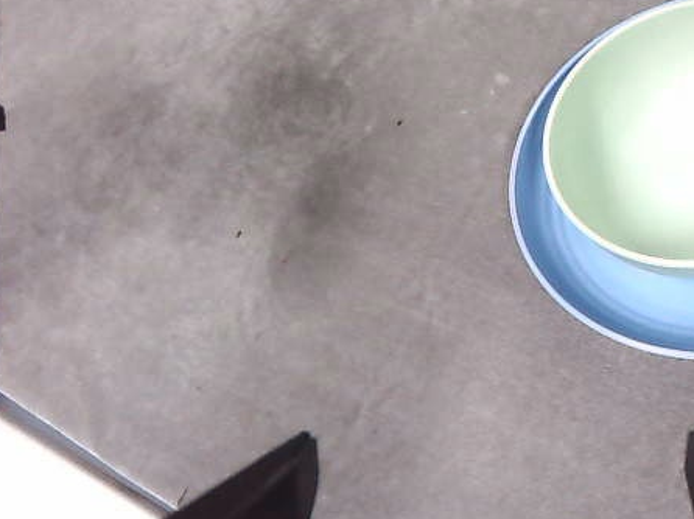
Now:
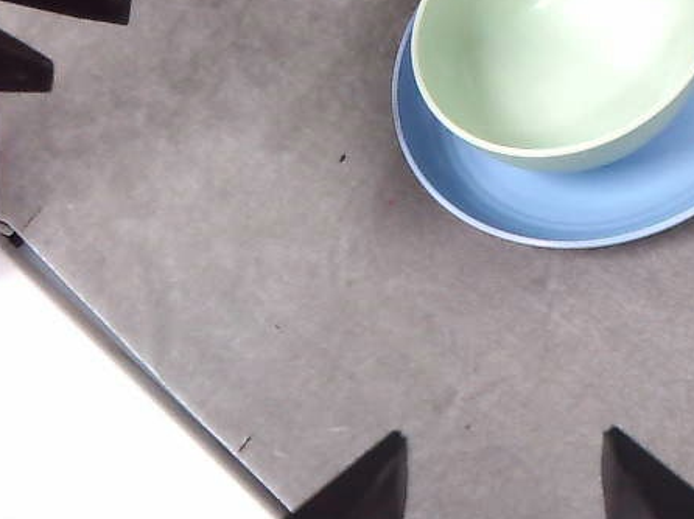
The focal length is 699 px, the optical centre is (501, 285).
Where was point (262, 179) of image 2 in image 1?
[171, 267]
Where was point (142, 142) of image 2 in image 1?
[63, 260]
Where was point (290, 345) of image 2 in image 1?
[212, 401]
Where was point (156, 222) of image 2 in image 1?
[83, 325]
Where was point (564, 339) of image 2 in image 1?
[444, 338]
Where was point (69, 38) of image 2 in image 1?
out of view
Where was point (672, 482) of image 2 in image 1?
on the gripper
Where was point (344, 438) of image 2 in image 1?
hidden
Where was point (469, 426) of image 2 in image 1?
[375, 430]
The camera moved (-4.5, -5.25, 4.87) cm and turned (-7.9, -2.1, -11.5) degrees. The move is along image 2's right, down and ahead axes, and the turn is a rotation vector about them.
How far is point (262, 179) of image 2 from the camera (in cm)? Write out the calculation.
In image 1: (171, 267)
Lens distortion: small
Corrected for the turn = (171, 267) rotated by (7.9, 2.1, 11.5) degrees = (215, 108)
Disparity in y = 108 - 179 = -71 px
Pixels from centre = 108 - 285 = -177 px
Depth = (focal length * move down - pixels from centre * move ahead) / disparity = (699 * (-5.25) - (-177) * 4.87) / (-71) = (-3669.75 - (-861.99)) / (-71) = -2807.76 / (-71) = 39.5 cm
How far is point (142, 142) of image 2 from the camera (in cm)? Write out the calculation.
In image 1: (63, 260)
Lens distortion: small
Corrected for the turn = (63, 260) rotated by (7.9, 2.1, 11.5) degrees = (112, 80)
Disparity in y = 80 - 142 = -62 px
Pixels from centre = 80 - 285 = -205 px
Depth = (focal length * move down - pixels from centre * move ahead) / disparity = (699 * (-5.25) - (-205) * 4.87) / (-62) = (-3669.75 - (-998.35)) / (-62) = -2671.4 / (-62) = 43.1 cm
